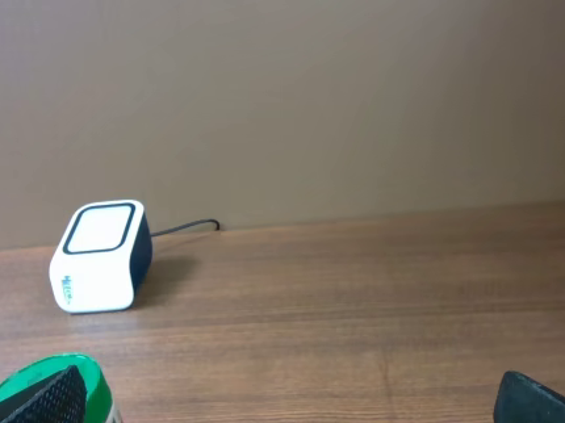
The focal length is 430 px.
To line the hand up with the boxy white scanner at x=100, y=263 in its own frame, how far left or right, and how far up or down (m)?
Left by 0.205 m, then down by 0.145 m.
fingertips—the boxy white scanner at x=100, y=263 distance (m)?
Approximately 0.413 m.
